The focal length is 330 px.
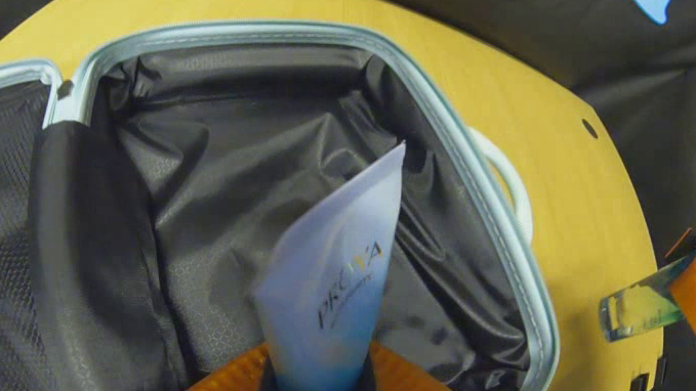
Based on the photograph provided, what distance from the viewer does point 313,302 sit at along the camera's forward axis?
7.9 cm

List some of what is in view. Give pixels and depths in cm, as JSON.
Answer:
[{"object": "tube", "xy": [334, 289], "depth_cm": 8.1}, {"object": "table", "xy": [572, 176], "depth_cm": 42.7}, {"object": "open suitcase", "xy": [244, 186], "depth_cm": 19.8}]

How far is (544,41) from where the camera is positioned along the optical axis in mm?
510

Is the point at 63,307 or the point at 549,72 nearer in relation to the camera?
the point at 63,307

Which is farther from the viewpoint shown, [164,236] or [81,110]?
[164,236]

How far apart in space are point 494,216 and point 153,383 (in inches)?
7.99

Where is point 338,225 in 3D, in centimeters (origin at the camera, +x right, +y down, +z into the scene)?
(-0.2, 0.8, 7.9)

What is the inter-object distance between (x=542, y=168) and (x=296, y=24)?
369 mm

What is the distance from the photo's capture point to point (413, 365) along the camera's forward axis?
110mm

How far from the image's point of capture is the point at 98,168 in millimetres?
121

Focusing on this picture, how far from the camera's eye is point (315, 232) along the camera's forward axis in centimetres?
7.7

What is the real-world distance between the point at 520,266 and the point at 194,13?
0.420 meters

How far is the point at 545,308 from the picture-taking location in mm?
163

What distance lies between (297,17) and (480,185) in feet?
1.077

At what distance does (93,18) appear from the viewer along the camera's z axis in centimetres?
24.2

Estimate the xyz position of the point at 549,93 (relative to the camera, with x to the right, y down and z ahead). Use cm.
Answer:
(42.3, -24.6, 56.2)

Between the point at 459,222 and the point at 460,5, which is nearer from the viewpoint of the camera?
the point at 459,222

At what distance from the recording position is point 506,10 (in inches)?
18.06
